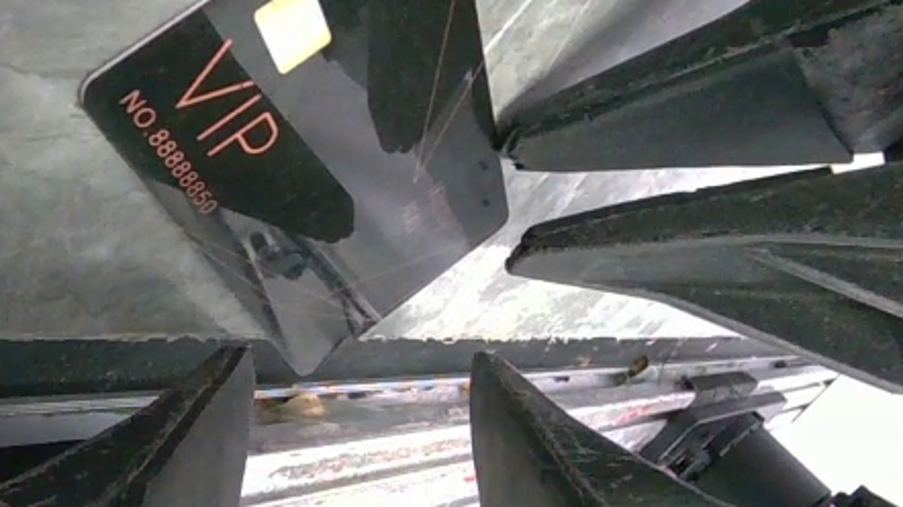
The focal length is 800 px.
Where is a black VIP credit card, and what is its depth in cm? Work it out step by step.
Location: (307, 117)
Edge pixels: (186, 232), (479, 37)
Size in the image = sqrt((479 - 186)^2 + (232 - 37)^2) = 352 px
Real size ≈ 5.4 cm
Distance = focal length * real size / size in the image = 800 * 5.4 / 352 = 12.3 cm
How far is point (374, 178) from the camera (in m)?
0.133
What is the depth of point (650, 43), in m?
0.155
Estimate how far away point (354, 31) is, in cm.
10.9
